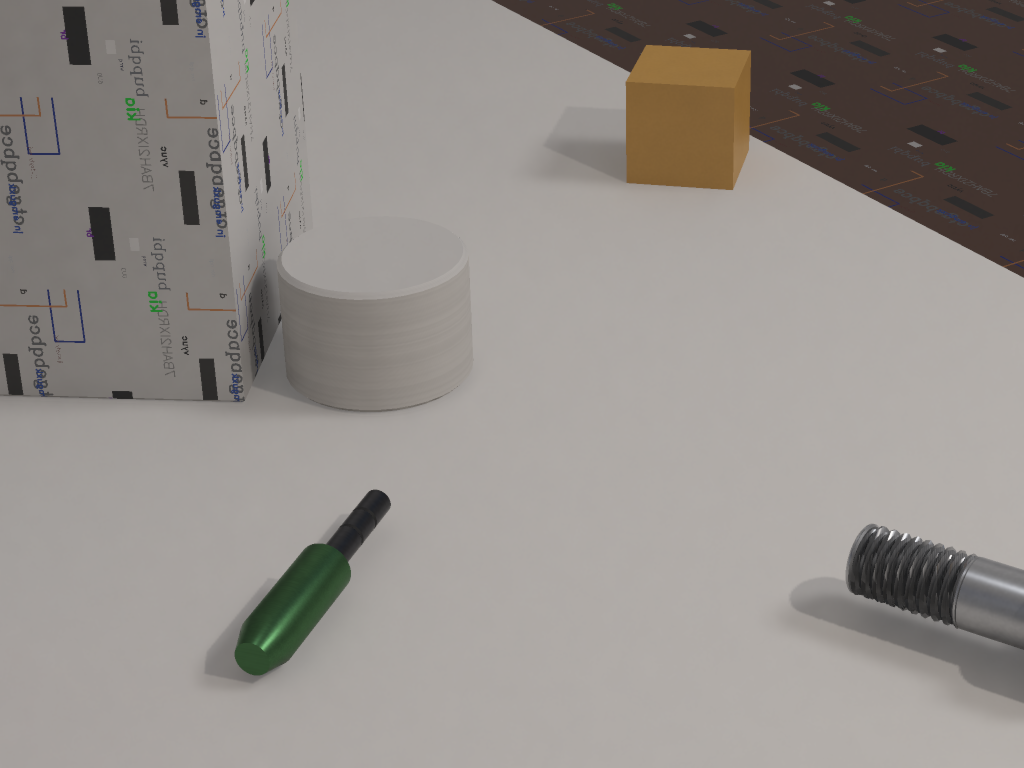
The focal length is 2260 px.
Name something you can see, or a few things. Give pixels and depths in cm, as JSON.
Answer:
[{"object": "block", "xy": [688, 117], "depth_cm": 67.4}]

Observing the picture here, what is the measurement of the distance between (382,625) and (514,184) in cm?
23.9

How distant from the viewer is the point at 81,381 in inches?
22.59

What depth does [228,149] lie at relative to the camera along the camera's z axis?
1.796 feet

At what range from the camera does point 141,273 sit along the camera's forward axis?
55.7cm

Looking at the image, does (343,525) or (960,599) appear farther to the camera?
(343,525)

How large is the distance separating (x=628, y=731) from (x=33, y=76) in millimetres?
216

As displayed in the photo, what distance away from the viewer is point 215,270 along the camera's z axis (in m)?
0.555

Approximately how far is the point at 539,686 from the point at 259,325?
163 millimetres

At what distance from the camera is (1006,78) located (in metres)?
2.575

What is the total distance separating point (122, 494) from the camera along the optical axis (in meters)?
0.534

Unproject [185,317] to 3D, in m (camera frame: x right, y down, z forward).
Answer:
(-0.081, -0.017, 0.562)

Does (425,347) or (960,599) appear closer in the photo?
(960,599)

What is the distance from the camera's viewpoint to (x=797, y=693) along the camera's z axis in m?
0.456

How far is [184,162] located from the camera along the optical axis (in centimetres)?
54.2

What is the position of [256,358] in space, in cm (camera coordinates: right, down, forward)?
(-6.6, -0.7, 58.3)

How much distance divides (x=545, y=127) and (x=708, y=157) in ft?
0.240

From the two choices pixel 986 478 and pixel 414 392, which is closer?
pixel 986 478
